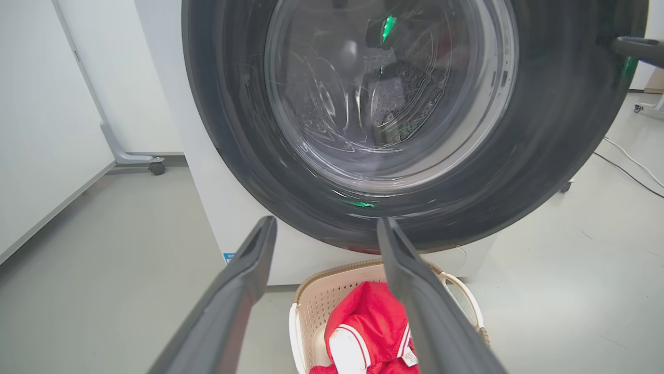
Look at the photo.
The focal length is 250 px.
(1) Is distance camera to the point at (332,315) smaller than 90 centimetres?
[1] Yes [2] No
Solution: 1
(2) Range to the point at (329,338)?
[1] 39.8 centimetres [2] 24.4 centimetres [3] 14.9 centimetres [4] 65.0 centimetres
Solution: 1
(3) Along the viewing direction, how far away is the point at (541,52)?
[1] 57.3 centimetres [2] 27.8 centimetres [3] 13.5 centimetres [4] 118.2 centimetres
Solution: 2
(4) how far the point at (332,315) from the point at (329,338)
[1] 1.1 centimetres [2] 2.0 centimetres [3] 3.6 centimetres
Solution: 3
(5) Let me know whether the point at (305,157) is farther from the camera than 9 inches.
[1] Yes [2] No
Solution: 1
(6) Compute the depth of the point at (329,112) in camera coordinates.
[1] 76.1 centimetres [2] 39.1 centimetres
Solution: 2
